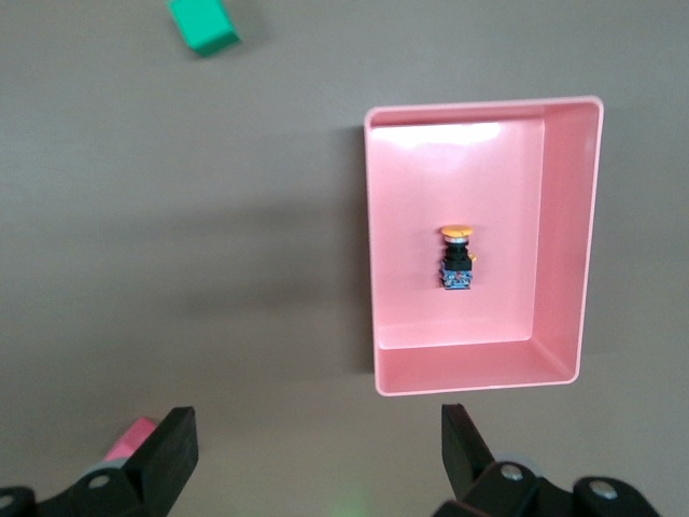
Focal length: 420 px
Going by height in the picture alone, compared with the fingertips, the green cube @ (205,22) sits higher.
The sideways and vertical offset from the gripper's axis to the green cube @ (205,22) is 13.6 cm left and 27.7 cm up.
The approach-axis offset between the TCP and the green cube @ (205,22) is 30.6 cm.
